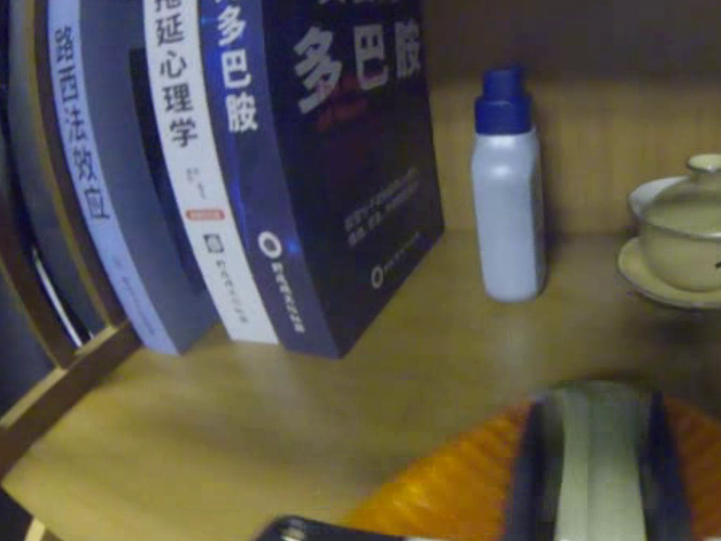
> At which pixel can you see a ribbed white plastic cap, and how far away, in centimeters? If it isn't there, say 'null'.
null
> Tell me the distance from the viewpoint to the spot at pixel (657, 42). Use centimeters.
24.6 cm
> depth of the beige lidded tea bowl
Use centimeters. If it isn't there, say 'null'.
19.3 cm
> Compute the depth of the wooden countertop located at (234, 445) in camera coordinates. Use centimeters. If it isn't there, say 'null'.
22.4 cm
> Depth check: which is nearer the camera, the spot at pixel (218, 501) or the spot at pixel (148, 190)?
the spot at pixel (218, 501)
